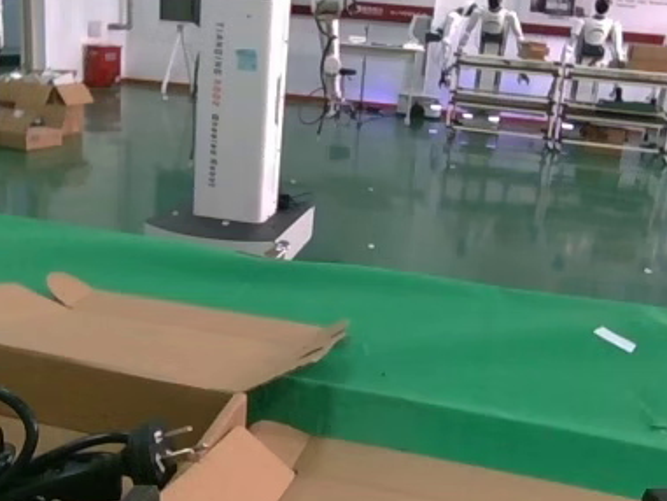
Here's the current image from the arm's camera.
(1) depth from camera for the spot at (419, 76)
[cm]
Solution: 630.0 cm
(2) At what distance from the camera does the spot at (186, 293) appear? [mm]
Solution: 732 mm
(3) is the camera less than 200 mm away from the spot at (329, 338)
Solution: No
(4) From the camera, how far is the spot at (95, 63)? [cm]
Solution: 677.3 cm
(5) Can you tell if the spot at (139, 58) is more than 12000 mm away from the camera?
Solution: No
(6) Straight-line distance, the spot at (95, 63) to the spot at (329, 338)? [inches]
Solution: 272.2 in
